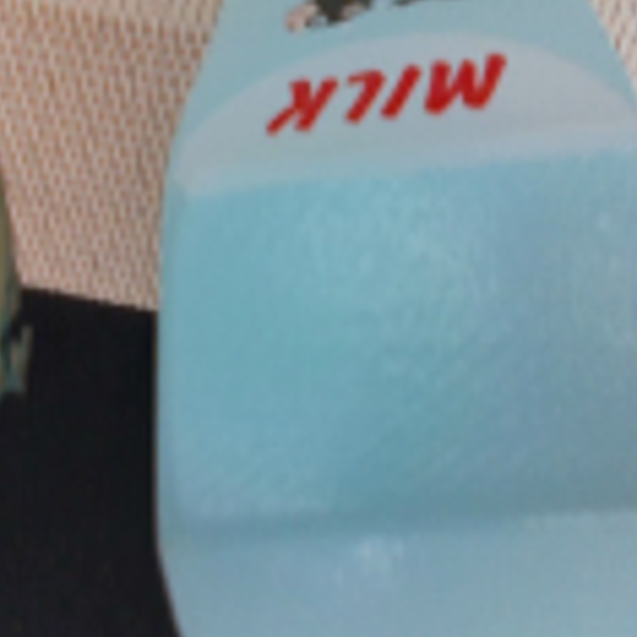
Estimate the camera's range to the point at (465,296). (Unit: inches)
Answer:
2.3in
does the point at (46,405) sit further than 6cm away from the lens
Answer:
yes
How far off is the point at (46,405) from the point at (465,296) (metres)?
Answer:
0.115m
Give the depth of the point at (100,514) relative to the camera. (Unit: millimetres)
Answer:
162mm
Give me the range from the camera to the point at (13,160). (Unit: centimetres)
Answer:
12.4cm
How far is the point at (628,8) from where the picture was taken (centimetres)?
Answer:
11.9cm
